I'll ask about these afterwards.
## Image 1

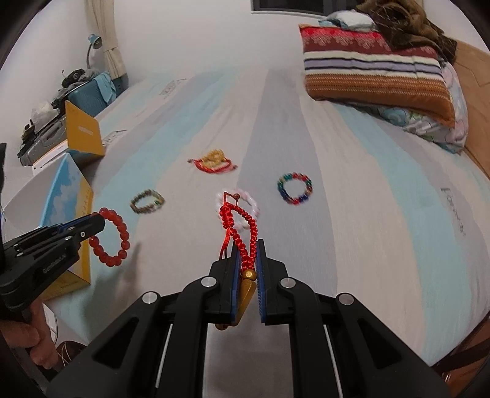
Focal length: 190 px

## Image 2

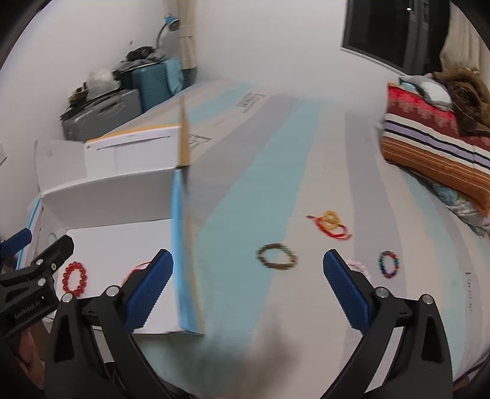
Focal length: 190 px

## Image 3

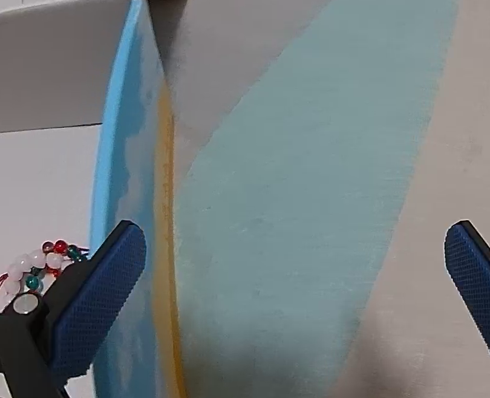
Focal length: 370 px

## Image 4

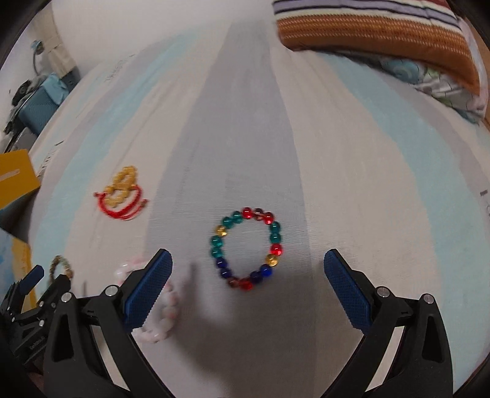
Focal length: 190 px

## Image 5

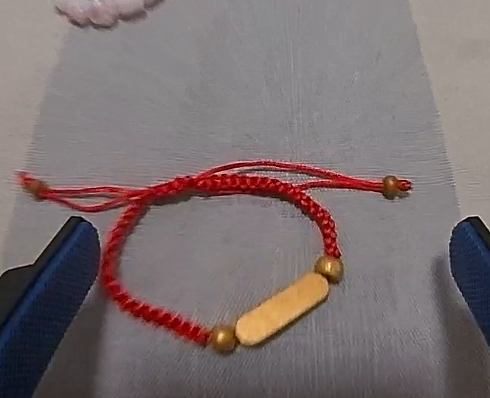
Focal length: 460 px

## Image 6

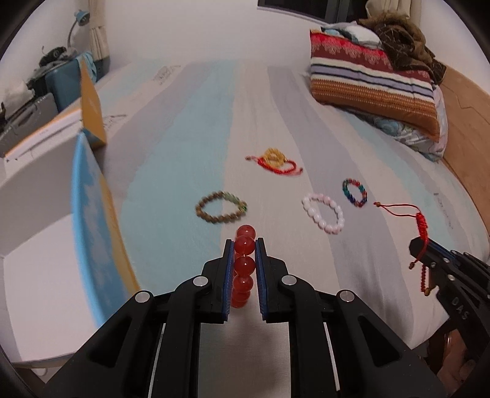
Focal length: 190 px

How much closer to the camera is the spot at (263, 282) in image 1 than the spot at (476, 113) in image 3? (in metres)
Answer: 0.212 m
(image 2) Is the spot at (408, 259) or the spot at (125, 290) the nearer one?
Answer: the spot at (125, 290)
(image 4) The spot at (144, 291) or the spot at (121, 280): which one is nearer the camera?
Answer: the spot at (144, 291)
